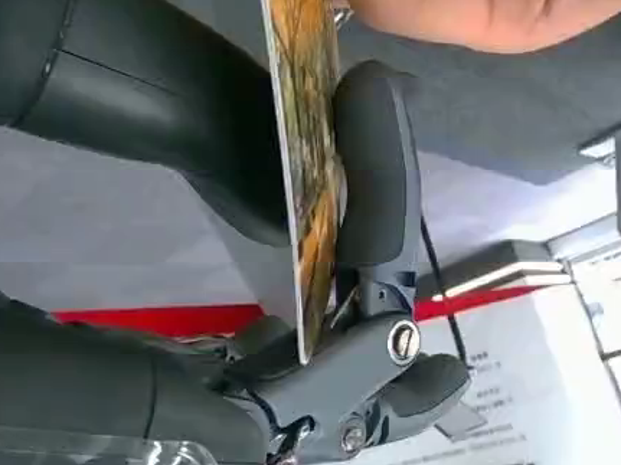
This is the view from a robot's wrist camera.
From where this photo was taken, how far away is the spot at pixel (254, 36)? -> 116 centimeters.
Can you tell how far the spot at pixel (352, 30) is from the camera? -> 181 centimeters.
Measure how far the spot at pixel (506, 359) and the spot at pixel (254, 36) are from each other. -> 493 centimeters.
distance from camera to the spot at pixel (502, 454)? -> 543 centimeters.
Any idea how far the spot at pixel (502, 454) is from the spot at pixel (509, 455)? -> 7 centimeters.
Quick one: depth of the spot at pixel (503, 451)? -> 542 centimeters.
